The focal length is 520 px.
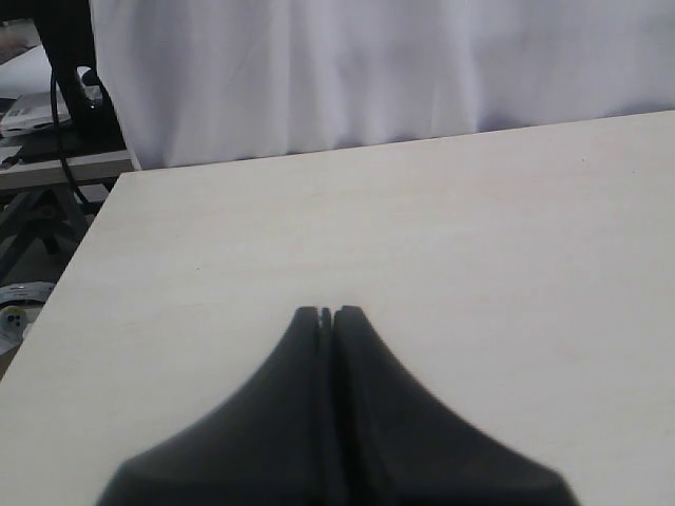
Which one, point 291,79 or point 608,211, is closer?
point 608,211

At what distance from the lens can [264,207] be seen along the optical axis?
0.583 m

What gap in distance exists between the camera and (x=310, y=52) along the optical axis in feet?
2.019

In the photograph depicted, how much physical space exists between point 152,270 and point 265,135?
0.252 m

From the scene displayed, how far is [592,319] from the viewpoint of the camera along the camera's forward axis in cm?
39.0

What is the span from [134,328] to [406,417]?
1.334 ft

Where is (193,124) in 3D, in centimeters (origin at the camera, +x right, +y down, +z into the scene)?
(-18.3, -13.5, 67.2)

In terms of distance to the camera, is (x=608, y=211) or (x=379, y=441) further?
(x=608, y=211)

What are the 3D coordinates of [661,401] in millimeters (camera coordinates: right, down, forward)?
(203, 107, 326)

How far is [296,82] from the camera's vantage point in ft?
2.102

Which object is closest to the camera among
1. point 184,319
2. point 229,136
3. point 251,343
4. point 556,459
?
point 556,459

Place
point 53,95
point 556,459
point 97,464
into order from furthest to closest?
point 53,95 → point 97,464 → point 556,459

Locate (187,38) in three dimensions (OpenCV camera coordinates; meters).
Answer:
(-0.174, -0.224, 0.612)

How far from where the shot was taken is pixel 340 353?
9.7 centimetres

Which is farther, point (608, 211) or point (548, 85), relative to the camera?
point (548, 85)

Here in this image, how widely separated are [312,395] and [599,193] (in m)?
0.540

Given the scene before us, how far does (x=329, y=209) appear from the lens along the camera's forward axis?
0.566 m

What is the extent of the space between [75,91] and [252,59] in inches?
18.33

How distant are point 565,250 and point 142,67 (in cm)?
51.6

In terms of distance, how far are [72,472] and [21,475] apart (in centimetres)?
3.3

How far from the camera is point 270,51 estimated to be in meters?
0.614

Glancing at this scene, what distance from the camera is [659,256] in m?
0.443

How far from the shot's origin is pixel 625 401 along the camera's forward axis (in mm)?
329
